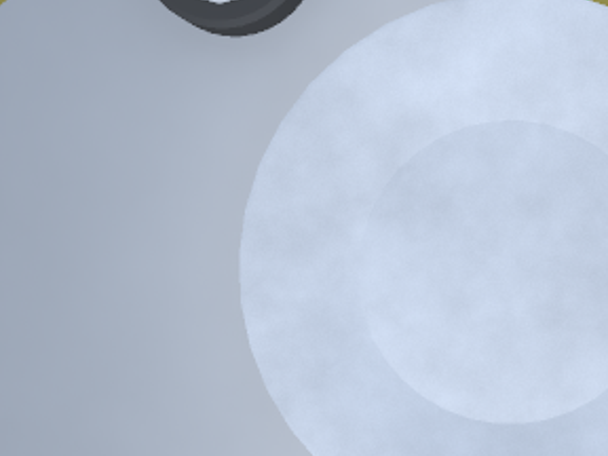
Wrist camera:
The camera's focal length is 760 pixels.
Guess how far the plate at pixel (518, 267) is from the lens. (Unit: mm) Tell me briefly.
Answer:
The camera sees the plate at pixel (518, 267) at a depth of 367 millimeters.
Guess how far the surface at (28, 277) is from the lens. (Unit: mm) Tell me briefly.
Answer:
The camera sees the surface at (28, 277) at a depth of 444 millimeters.
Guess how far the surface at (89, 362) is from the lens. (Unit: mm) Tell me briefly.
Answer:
The camera sees the surface at (89, 362) at a depth of 435 millimeters.
